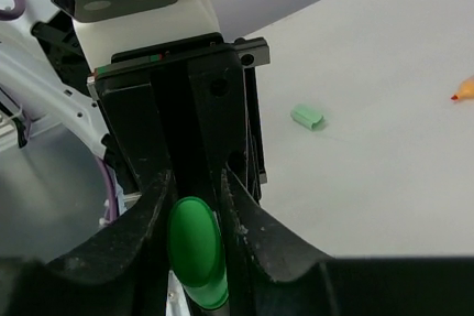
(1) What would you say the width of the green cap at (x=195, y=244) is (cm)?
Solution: 1.5 centimeters.
